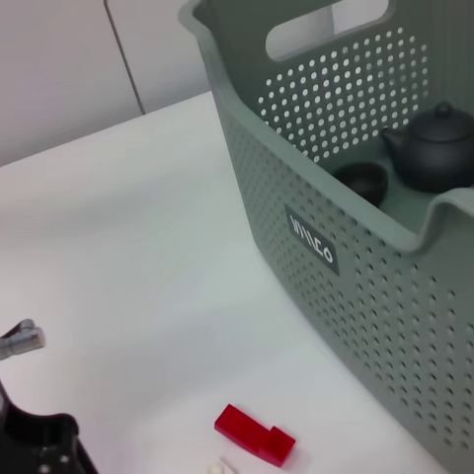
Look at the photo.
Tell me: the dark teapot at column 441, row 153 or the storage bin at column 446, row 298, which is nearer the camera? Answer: storage bin
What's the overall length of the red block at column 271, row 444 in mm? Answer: 48
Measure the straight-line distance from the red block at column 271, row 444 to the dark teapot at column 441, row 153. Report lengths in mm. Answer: 270
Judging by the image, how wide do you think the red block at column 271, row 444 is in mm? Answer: 17
